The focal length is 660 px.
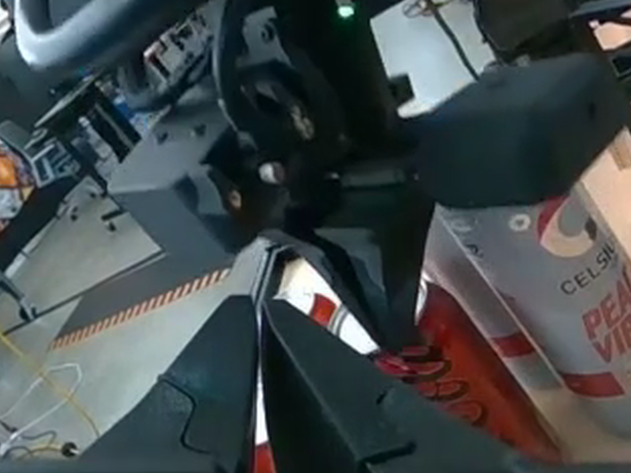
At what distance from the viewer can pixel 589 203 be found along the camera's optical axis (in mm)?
303

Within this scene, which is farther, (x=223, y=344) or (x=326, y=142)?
(x=326, y=142)

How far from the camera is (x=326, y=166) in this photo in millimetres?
233

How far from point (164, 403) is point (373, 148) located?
17.7 centimetres

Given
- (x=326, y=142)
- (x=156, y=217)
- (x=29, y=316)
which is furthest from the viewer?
(x=29, y=316)

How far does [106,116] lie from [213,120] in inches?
181.82

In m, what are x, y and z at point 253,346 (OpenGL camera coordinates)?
(-0.008, -0.014, -0.086)

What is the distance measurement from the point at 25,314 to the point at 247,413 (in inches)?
184.68

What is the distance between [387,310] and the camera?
26.5 cm

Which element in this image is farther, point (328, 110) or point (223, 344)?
point (328, 110)

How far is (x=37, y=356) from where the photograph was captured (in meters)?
3.600

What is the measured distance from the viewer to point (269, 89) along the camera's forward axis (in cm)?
19.5

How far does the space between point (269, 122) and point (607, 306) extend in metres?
0.193

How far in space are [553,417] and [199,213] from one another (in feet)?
0.885

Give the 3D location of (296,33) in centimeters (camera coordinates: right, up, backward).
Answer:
(-0.7, 6.5, -21.0)

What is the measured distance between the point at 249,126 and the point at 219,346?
10.9 centimetres

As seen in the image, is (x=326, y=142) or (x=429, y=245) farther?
(x=429, y=245)

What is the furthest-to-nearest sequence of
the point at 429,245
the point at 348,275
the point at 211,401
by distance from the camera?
1. the point at 429,245
2. the point at 348,275
3. the point at 211,401

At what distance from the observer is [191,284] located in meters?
3.095

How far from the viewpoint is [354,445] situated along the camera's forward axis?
2.50 inches

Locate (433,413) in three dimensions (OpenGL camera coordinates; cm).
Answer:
(1.2, -1.8, -7.0)

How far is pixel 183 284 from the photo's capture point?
3.161 meters

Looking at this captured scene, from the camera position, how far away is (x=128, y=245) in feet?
13.251
